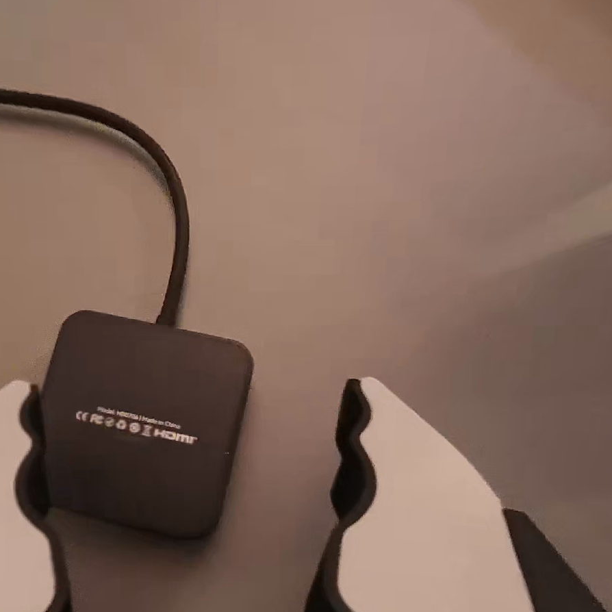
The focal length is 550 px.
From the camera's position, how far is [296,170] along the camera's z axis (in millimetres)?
209

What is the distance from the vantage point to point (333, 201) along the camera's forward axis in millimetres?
206

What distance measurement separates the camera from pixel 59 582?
0.209ft

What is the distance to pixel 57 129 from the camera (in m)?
0.203

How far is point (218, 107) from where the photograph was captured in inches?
8.48

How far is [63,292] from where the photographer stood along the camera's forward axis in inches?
7.03

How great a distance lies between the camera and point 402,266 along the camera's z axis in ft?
0.655
